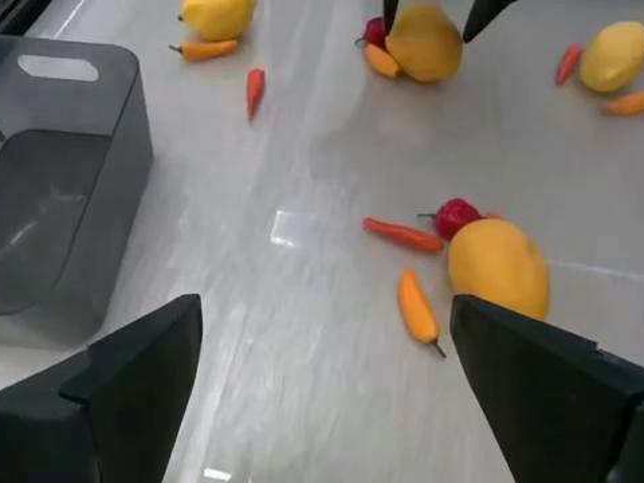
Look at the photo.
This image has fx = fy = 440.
Input: Please report the distance between the lens and the thin red stick at [255, 91]. I need it in cm. Tell me briefly.
Output: Roughly 37.6 centimetres.
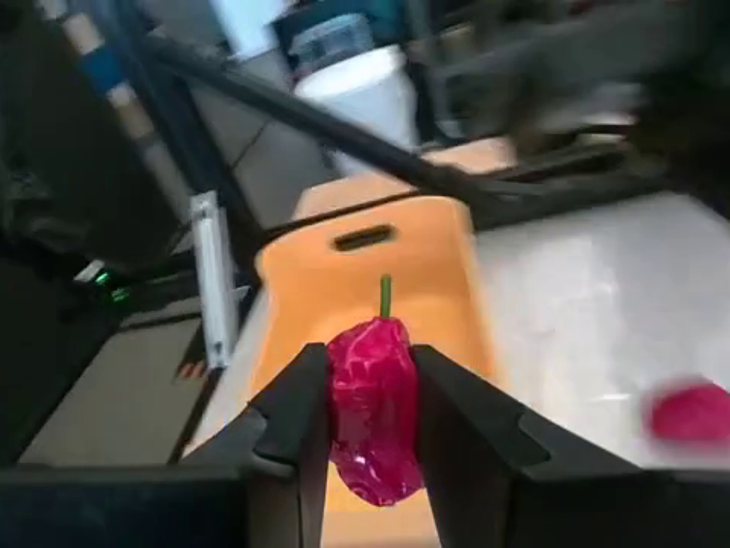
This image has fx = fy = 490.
Input: Please report the distance between the lens and the dark red pepper at [374, 410]. I need it in cm. Tell me briefly.
Output: Roughly 9.5 centimetres.
